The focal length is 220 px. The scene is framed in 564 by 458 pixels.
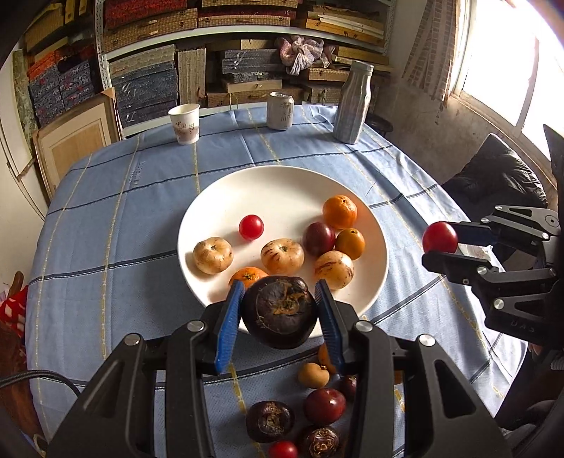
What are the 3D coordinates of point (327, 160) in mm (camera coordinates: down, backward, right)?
(-150, -424, 100)

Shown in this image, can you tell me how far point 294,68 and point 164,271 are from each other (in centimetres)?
127.2

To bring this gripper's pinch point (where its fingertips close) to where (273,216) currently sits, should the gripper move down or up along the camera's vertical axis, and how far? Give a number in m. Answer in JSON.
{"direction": "up", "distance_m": 0.057}

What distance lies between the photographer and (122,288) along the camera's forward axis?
21.9 centimetres

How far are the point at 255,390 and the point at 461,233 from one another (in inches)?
9.24

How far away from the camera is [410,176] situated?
415 mm

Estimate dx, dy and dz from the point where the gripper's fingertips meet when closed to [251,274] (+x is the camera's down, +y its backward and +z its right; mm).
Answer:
(4, -69, -26)

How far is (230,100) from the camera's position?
112.0cm

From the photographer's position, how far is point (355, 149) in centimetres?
46.2

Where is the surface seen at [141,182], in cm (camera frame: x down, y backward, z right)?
(-9.5, -34.7, -26.3)

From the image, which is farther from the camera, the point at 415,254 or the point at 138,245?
the point at 415,254

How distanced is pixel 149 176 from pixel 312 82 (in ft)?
4.184

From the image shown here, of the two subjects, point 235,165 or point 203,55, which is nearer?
point 235,165

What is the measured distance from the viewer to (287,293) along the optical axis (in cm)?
10.7

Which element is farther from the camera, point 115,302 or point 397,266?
point 397,266

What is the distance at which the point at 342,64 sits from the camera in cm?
105.0

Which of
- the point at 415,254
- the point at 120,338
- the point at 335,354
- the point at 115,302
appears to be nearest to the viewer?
the point at 335,354

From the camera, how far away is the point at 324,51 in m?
1.019

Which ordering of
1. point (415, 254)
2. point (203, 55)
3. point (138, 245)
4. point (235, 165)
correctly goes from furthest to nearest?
point (203, 55), point (235, 165), point (415, 254), point (138, 245)

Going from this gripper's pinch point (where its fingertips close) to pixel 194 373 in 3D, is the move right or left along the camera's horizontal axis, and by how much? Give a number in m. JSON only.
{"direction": "left", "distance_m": 0.026}

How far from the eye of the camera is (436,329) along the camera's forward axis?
0.689 ft

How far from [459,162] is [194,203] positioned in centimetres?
156.7

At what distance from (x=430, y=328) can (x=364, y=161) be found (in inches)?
13.99

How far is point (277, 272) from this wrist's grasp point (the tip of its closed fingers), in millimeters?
92

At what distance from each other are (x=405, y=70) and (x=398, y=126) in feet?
1.571

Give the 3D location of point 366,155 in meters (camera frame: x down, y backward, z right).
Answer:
(-0.183, -0.460, 0.207)

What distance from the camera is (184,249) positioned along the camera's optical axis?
0.225 meters
